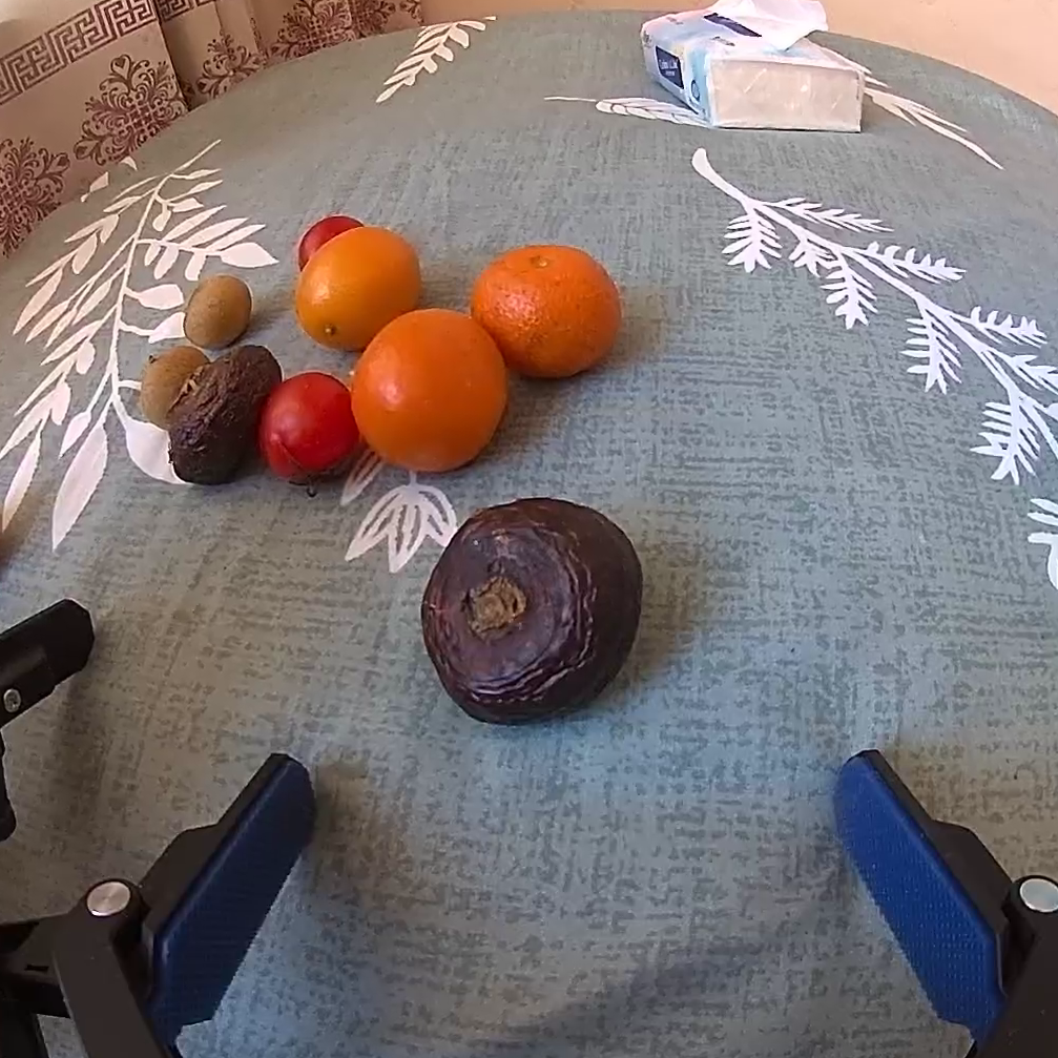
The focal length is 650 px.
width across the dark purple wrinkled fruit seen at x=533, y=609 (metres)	0.040
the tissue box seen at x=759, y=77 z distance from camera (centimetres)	23.9
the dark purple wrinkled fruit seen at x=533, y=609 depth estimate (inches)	4.2
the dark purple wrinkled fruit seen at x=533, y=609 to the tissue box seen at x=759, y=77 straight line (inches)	12.0
